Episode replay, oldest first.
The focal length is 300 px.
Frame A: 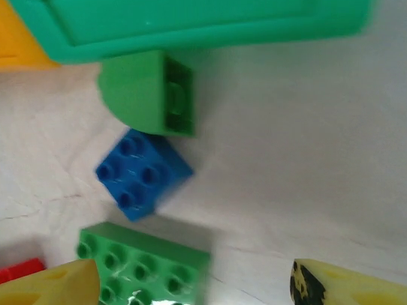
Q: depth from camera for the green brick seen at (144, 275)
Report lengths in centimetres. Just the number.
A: 12.6
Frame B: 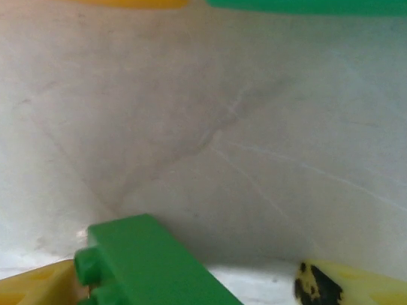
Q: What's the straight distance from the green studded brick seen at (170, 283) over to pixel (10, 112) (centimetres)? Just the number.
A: 7.0
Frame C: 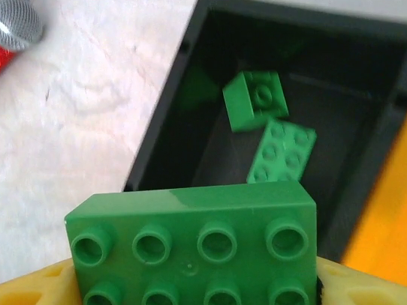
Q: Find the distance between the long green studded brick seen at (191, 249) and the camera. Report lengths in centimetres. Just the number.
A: 7.3
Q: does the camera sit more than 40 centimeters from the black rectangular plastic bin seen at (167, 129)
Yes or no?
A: no
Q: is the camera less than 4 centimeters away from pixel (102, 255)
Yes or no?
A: no
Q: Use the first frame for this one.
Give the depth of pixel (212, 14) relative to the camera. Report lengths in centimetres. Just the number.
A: 9.6
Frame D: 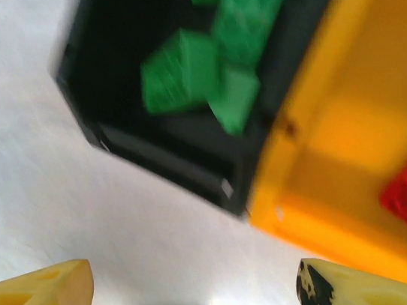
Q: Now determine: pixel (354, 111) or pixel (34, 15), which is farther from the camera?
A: pixel (34, 15)
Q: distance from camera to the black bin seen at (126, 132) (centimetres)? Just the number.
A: 18.1
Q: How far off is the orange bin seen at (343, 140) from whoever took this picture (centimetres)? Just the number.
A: 18.0
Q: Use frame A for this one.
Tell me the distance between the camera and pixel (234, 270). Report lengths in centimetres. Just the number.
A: 13.1
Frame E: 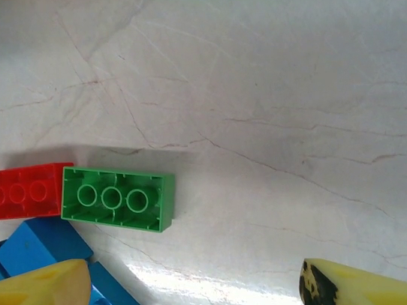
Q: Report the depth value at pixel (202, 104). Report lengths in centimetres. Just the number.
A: 17.7
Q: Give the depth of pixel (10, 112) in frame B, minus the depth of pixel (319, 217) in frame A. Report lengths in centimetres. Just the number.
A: -3.1
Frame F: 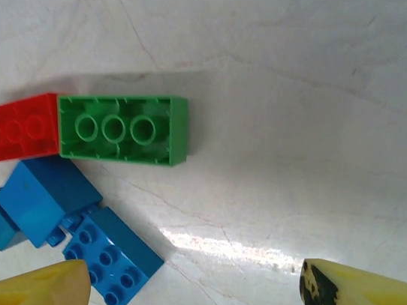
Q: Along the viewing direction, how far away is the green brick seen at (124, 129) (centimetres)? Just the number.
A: 13.8
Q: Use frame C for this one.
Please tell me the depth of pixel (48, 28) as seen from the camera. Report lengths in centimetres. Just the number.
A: 32.3
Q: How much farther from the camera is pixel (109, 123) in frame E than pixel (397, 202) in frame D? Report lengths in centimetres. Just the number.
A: 3.3
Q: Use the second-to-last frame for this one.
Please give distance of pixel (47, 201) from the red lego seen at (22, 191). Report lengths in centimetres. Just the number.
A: 2.0
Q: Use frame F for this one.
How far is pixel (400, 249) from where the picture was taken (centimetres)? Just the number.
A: 12.9
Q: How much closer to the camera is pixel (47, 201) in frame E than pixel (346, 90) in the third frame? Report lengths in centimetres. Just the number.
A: 3.3
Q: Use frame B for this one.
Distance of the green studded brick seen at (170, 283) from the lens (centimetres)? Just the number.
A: 6.4
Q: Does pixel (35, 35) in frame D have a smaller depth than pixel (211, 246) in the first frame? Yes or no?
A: no
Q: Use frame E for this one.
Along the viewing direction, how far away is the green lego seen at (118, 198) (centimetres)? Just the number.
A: 17.0
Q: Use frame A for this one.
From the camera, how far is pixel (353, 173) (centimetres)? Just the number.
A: 11.4
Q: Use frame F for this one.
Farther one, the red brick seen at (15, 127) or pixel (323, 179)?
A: red brick seen at (15, 127)
